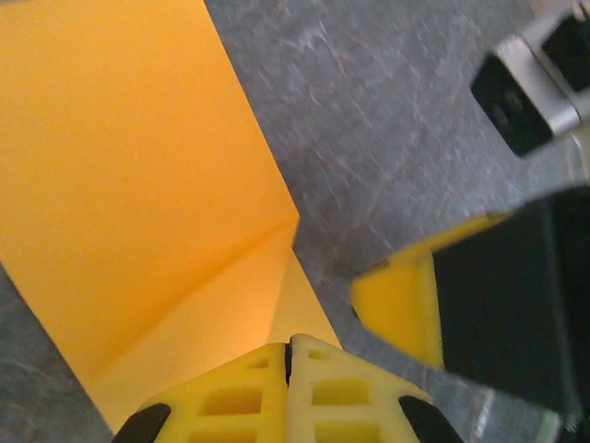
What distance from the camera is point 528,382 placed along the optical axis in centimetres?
9.7

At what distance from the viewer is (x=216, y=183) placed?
151mm

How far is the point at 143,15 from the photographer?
142mm

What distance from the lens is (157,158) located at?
0.452ft

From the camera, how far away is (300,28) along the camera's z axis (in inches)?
7.49

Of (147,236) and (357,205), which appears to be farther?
(357,205)

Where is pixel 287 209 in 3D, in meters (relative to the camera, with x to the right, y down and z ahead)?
(-0.002, -0.006, 0.170)

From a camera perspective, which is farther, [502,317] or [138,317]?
[138,317]

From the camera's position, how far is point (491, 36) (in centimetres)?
33.1

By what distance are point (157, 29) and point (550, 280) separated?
0.161 metres

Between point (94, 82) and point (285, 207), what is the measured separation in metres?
0.090

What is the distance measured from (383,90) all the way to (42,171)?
18.8 centimetres

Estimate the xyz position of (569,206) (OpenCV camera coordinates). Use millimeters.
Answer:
(76, -4, 98)

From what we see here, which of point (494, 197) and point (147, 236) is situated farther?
point (494, 197)

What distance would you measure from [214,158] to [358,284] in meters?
0.078

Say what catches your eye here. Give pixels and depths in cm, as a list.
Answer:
- folded orange paper [138,166]: 13.4 cm

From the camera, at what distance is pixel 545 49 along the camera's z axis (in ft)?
0.391

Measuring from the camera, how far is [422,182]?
0.775 feet
